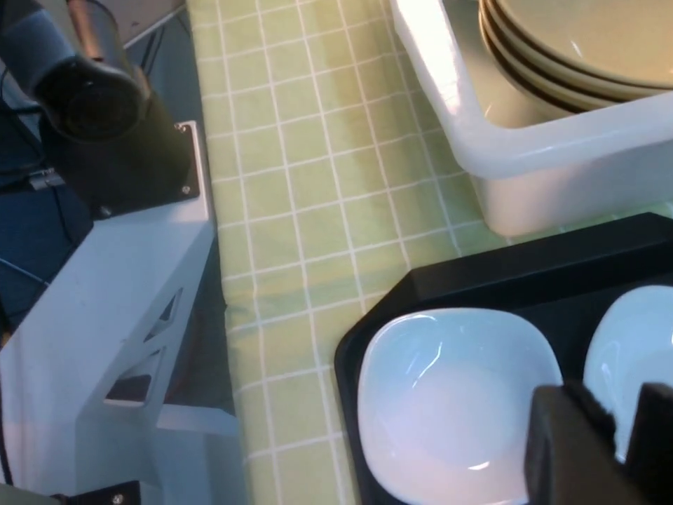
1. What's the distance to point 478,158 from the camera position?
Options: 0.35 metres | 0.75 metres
0.35 metres
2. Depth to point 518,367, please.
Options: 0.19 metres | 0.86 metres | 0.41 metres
0.41 metres
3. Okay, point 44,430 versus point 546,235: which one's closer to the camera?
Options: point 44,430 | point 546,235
point 546,235
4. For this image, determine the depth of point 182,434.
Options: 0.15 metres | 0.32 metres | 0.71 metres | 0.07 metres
0.71 metres
